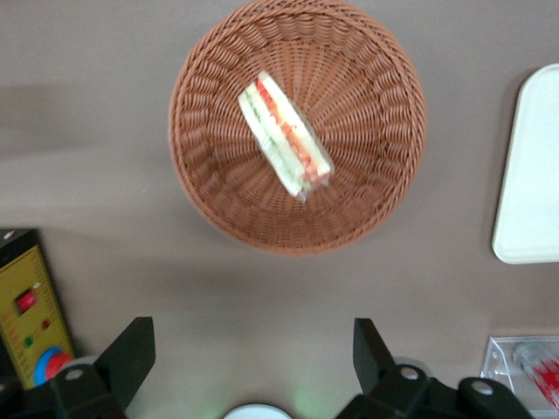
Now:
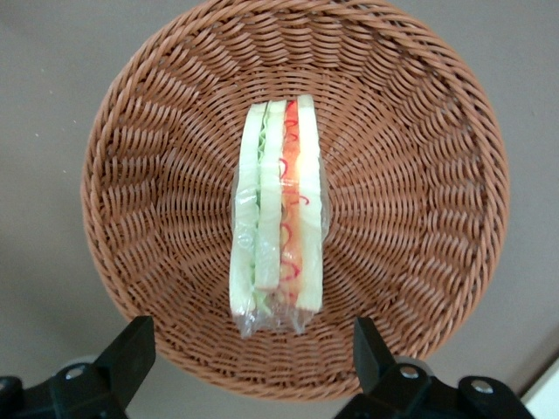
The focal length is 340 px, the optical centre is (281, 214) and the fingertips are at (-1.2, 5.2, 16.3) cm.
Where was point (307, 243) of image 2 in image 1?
[306, 144]
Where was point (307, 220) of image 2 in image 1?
[300, 135]
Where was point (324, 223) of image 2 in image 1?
[310, 131]
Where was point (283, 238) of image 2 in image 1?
[294, 150]
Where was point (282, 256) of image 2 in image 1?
[299, 158]
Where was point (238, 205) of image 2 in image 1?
[265, 151]
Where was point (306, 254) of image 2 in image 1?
[308, 149]
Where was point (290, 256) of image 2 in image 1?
[302, 155]
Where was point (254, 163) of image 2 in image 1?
[259, 126]
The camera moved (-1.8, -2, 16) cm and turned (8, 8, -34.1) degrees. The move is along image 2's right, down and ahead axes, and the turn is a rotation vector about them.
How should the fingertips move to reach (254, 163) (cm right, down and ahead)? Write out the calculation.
Same point in image 1: (259, 126)
Lens distortion: small
With the camera's turn undone = (259, 126) rotated by (-8, -8, 34.1) degrees = (254, 161)
Shift in y = 161 − 163 = -2 px, too small to triangulate
Depth by eye ≈ 19.2 cm
Right of the camera = (x − centre x) × depth / focal length = (254 − 281) × 19.2 / 340 = -1.5 cm
Down from the camera = (y − centre y) × depth / focal length = (163 − 214) × 19.2 / 340 = -2.9 cm
Offset = (right, down, depth) − fingertips = (-1.5, -2.9, 19.2) − (-1.2, 5.2, 16.3) = (-0.3, -8.1, 2.9) cm
Between the fingers? no
